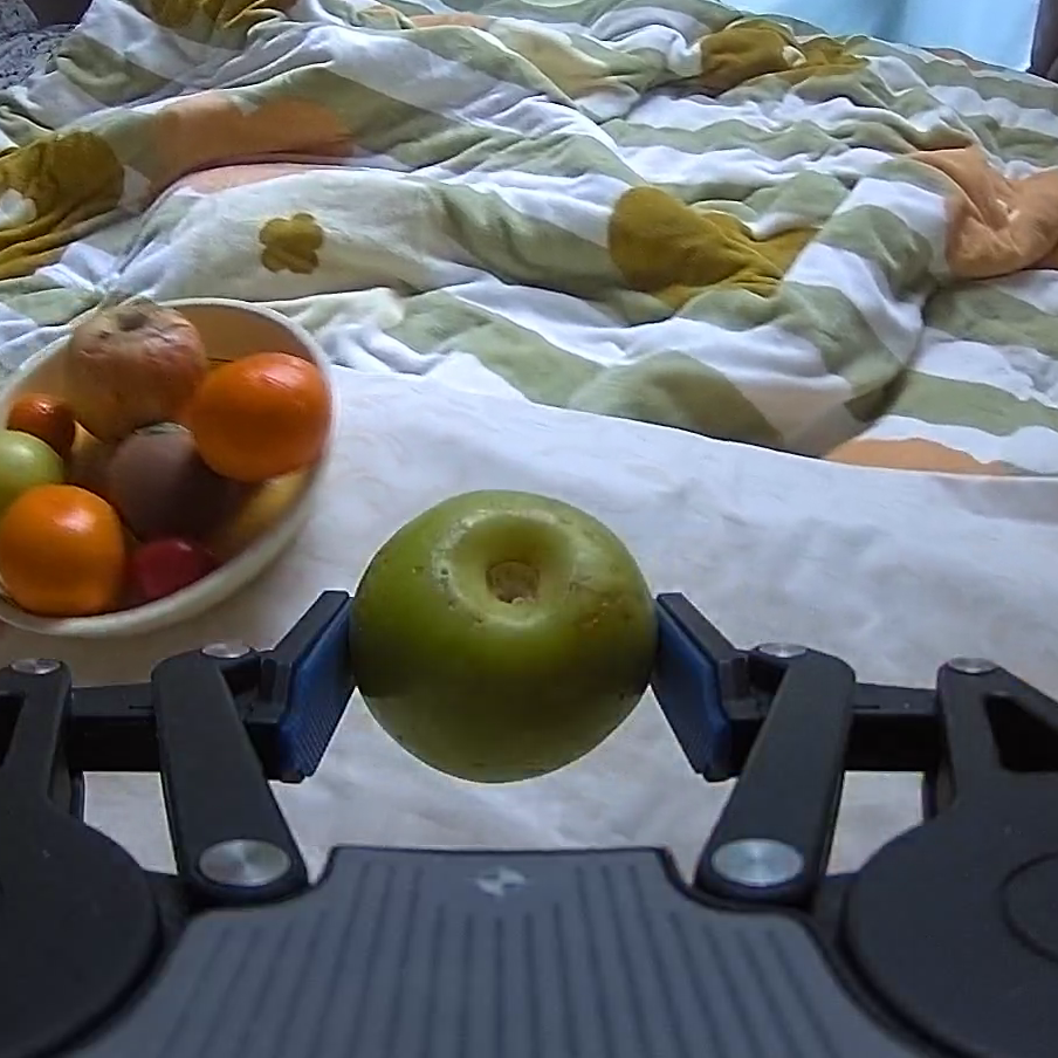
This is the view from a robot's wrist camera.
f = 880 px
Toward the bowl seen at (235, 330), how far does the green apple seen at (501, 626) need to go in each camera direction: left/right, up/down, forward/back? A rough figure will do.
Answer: 13 cm to the left, 7 cm up and 31 cm forward
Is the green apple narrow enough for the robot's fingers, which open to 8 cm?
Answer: yes
